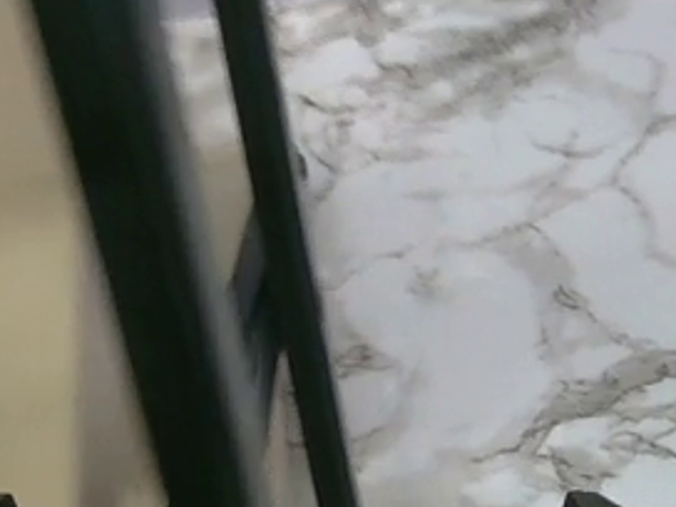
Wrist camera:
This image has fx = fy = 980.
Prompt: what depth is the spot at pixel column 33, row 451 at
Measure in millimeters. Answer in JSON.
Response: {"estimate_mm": 171}

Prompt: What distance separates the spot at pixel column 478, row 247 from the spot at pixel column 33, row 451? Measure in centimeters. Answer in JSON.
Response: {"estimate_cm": 28.6}

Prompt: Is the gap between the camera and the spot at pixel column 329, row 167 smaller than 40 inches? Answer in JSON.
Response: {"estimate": true}

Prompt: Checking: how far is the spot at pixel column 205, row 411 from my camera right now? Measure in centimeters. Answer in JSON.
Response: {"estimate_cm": 14.3}

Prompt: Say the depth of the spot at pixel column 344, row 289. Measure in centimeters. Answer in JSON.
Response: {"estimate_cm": 43.0}

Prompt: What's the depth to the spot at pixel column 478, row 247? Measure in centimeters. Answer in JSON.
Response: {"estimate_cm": 43.0}

